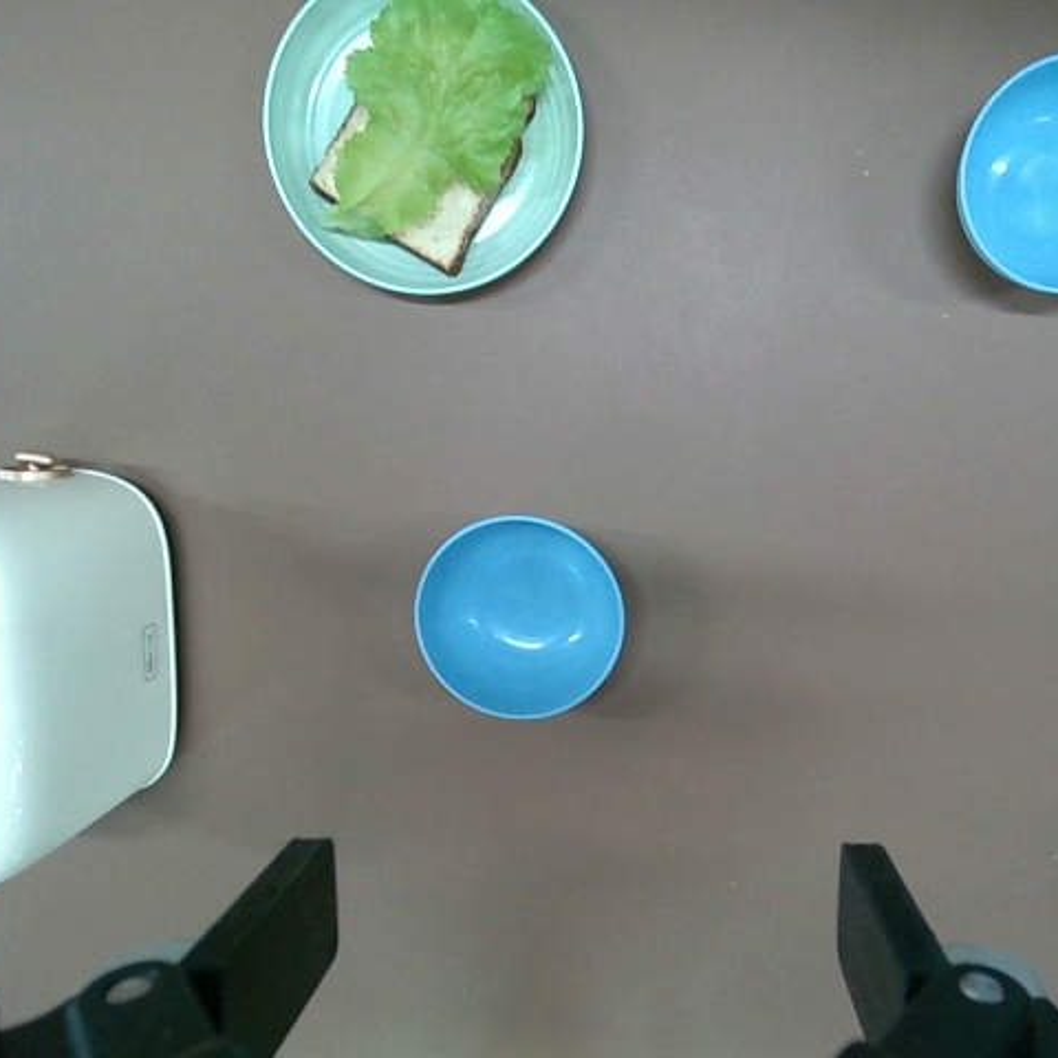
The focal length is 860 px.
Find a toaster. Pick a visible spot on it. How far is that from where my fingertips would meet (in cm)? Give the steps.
Where the fingertips would meet: pixel (592, 861), depth ≈ 16.4 cm
Toaster: pixel (54, 594), depth ≈ 48.2 cm
Ahead = object depth − fingertip depth = 48.2 − 16.4 = 31.8 cm
Right of the fingertips ≈ -32.7 cm
Down from the fingertips ≈ -3.1 cm
Distance = √(ahead² + right² + down²) = √(31.8² + (-32.7)² + (-3.1)²) = 45.7 cm
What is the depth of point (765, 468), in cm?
57.4
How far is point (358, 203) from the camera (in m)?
0.520
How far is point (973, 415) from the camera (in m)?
0.563
